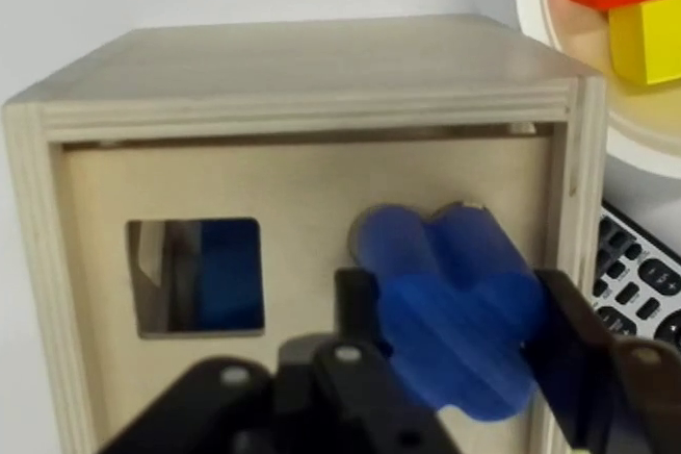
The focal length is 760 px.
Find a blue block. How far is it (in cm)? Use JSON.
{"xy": [459, 358], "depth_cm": 15.7}
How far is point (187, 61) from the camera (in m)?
0.220
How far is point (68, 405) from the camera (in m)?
0.202
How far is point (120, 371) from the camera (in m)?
0.208
